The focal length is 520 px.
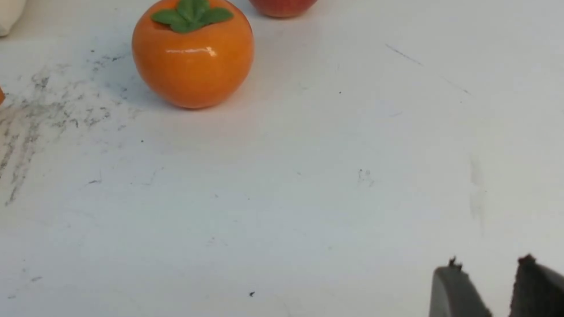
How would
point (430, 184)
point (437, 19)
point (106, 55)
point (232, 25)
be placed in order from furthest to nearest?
point (437, 19) → point (106, 55) → point (232, 25) → point (430, 184)

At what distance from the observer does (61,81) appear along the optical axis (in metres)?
0.401

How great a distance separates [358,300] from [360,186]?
8.1 centimetres

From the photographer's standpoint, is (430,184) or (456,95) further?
(456,95)

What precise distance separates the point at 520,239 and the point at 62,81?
33.4cm

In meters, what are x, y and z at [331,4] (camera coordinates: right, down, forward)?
(0.047, -0.145, 0.499)

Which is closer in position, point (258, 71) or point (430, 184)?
point (430, 184)

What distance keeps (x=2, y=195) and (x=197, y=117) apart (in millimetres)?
130

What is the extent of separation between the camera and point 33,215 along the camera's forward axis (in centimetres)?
29.6

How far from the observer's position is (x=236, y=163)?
329mm

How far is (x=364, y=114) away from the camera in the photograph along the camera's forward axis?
36.7 cm

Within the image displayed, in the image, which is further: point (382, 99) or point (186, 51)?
point (382, 99)

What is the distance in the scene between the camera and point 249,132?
35.3cm

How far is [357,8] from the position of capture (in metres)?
0.492

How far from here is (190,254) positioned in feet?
0.898

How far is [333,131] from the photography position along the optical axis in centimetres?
35.3

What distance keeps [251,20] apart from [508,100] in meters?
0.229

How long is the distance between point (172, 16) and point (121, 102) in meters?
0.074

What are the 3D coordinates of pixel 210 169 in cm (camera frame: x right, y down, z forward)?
(-4.4, 0.7, 32.4)

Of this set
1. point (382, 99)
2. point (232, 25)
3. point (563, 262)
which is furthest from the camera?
point (382, 99)

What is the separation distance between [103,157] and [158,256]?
0.094 meters

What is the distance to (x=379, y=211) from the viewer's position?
0.297 meters

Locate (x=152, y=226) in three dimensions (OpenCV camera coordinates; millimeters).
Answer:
(-72, 38, 289)
